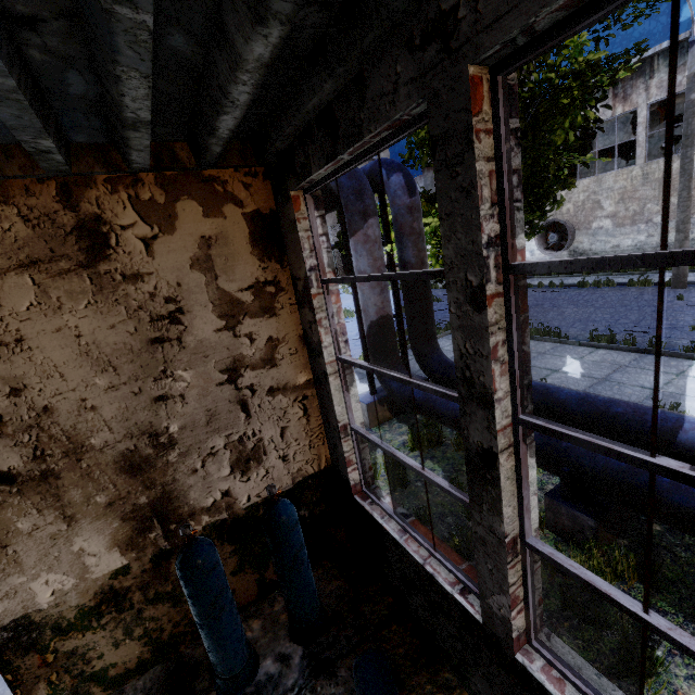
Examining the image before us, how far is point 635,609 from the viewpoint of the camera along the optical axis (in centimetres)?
153

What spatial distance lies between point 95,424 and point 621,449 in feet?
11.8

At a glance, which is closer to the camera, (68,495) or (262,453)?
(68,495)

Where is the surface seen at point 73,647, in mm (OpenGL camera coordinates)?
(-2432, -2663, -3082)

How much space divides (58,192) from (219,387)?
1.98m

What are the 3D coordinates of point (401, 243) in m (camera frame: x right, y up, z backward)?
(1.03, 1.99, -6.67)

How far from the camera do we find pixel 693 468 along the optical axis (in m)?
1.23

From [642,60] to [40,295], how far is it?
81.5 feet

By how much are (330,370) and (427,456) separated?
356 centimetres

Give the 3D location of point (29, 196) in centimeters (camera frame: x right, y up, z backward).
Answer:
(-233, 111, -255)

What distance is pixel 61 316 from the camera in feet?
8.96

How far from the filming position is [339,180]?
6059 mm

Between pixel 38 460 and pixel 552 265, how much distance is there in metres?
3.79

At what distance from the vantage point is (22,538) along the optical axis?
9.18 ft

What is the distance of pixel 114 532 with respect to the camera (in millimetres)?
3121

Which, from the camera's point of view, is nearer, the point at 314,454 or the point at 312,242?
the point at 312,242

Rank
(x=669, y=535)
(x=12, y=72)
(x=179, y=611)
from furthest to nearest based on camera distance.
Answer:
(x=669, y=535) > (x=179, y=611) > (x=12, y=72)

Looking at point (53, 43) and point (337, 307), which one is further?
point (337, 307)

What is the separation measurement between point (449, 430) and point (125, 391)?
18.6ft

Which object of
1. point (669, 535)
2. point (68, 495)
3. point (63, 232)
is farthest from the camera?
point (669, 535)

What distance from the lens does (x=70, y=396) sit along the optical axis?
2828 mm

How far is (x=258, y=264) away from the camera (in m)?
3.43

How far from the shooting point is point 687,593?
333 centimetres
